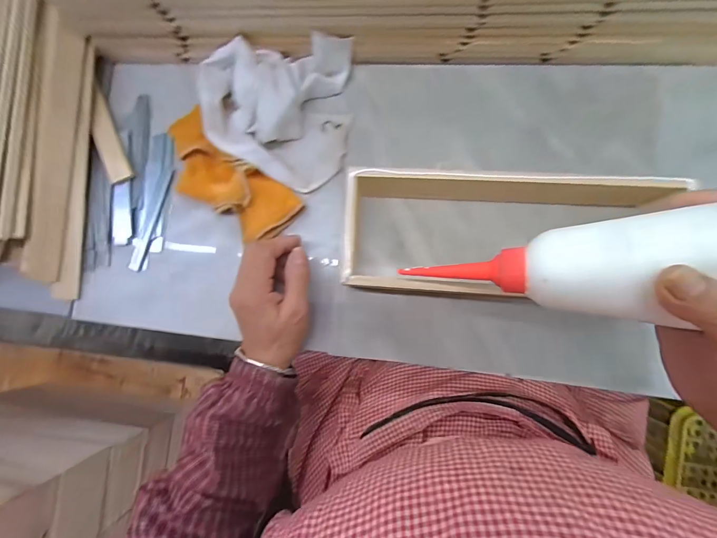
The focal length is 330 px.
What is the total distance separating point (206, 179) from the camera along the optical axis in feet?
1.137

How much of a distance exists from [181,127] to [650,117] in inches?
19.29

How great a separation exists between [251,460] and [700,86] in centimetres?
55.4

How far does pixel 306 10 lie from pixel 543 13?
20.7 centimetres

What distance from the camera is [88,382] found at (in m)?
0.578

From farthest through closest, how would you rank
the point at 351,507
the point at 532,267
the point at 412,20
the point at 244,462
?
the point at 412,20 > the point at 244,462 > the point at 532,267 > the point at 351,507

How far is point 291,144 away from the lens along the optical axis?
348mm

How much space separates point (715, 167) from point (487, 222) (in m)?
0.216

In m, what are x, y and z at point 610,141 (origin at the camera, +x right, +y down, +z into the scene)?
(0.250, -0.126, 0.331)

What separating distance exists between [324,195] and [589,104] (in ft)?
0.923

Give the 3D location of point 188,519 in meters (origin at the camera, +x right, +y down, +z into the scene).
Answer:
(-0.127, 0.188, 0.250)

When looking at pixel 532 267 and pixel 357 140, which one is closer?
pixel 532 267

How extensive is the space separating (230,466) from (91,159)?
34.7 centimetres

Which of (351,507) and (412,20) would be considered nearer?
(351,507)

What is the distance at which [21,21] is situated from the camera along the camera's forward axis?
1.089 ft

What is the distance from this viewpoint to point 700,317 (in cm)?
15.1

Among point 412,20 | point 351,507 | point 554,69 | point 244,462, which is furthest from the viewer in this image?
point 554,69

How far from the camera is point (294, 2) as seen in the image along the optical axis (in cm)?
29.6

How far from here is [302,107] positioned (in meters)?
0.346

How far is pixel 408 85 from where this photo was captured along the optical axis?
344 mm

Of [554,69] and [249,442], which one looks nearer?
[249,442]

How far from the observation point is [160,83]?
0.377 m

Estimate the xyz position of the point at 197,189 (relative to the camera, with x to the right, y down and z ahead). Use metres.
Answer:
(-0.170, -0.084, 0.352)
